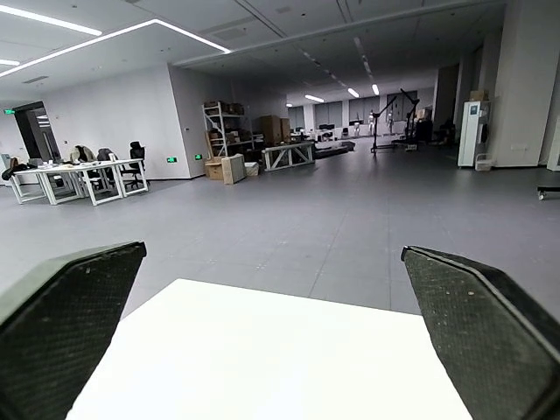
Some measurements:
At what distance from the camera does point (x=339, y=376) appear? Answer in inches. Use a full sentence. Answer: Point (x=339, y=376) sits 13.6 in from the camera.
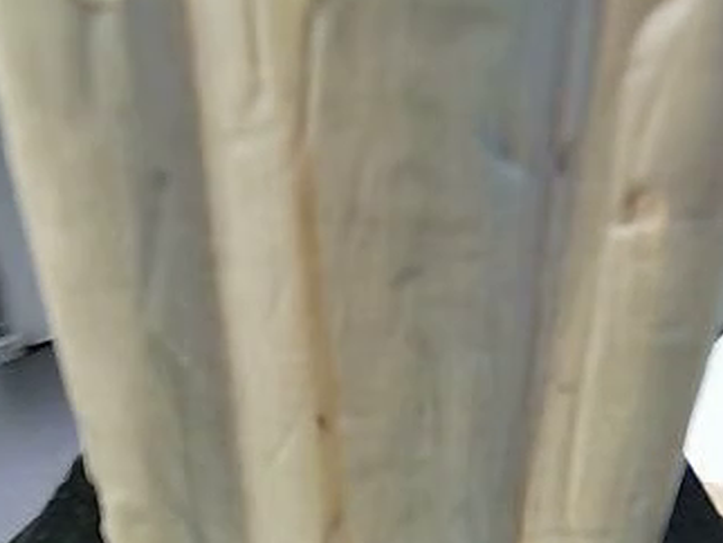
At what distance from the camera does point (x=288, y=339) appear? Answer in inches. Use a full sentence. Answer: Point (x=288, y=339) sits 2.0 in from the camera.
